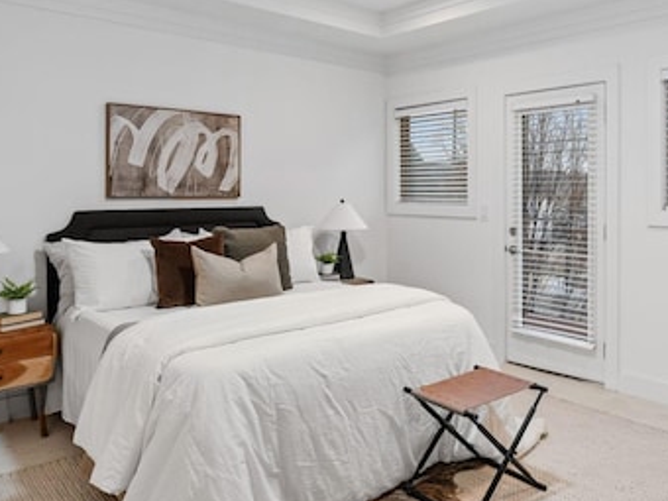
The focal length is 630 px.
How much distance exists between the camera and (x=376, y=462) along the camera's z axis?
268 centimetres

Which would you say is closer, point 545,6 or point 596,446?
point 596,446

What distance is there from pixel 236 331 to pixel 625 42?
295 cm

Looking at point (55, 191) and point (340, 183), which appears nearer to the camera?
point (55, 191)

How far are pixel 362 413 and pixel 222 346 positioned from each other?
24.9 inches

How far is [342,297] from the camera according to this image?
10.9 ft

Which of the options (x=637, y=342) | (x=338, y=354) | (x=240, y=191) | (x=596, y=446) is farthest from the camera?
(x=240, y=191)

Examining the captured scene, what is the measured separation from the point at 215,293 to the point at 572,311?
7.83 feet

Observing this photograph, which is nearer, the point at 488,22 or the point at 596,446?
the point at 596,446

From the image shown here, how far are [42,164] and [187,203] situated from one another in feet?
2.97

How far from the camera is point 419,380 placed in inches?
111

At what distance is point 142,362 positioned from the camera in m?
2.59

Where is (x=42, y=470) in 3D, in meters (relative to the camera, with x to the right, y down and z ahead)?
(-1.35, 1.02, 3.22)

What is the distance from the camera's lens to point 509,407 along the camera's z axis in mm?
3134

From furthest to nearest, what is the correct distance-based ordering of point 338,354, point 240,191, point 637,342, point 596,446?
point 240,191, point 637,342, point 596,446, point 338,354

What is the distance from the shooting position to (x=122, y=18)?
4.05m

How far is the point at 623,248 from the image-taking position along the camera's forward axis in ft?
12.5

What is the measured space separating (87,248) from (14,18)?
1.38 metres

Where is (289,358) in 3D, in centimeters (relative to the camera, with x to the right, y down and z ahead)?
(-16, 42, 251)

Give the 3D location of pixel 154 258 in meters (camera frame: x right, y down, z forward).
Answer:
(-1.01, 0.04, 3.75)

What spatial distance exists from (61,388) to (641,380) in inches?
134

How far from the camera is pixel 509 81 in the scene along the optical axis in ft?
14.5

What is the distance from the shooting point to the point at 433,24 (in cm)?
435
